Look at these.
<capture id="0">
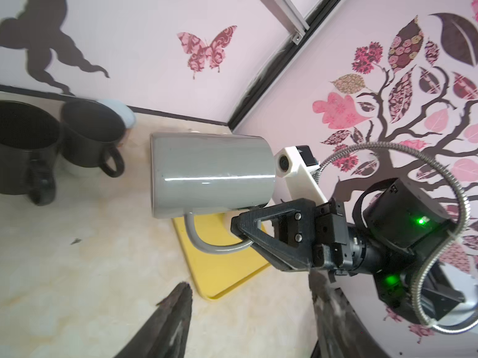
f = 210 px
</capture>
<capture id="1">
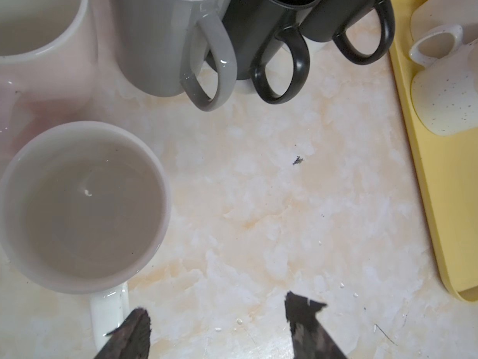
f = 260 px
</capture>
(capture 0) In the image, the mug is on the left.
